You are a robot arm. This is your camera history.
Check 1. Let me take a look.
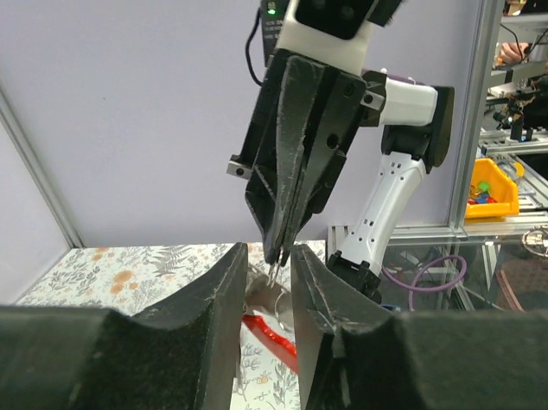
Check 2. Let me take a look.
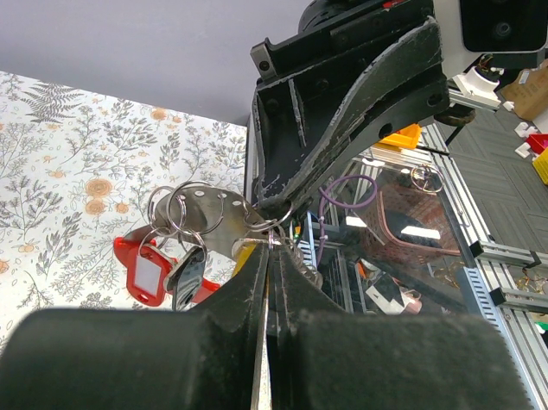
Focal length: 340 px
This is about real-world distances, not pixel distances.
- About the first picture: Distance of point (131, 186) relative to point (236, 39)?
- Around 45.5 cm.
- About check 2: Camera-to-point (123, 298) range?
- Roughly 45.6 cm.
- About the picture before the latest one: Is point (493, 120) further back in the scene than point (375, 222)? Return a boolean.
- true
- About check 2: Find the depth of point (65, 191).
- I'd say 53.2 cm.
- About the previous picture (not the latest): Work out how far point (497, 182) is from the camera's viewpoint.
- About 83.5 cm from the camera.
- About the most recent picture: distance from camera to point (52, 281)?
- 44.2 cm.
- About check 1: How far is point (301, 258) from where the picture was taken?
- Approximately 12.1 cm.
